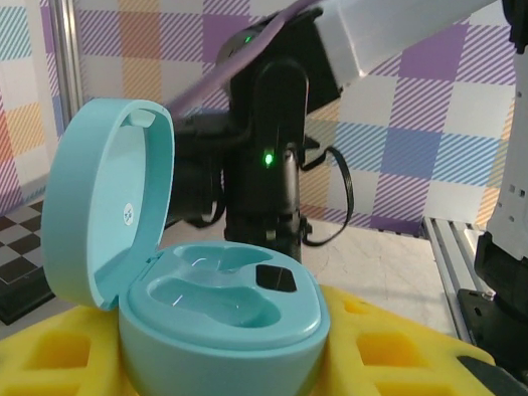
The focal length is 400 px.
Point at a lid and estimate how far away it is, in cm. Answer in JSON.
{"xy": [108, 195], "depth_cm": 8.0}
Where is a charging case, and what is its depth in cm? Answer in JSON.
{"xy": [203, 334], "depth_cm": 5.8}
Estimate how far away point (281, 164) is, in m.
0.27
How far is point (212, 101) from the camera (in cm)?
77.8
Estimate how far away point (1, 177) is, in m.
0.72
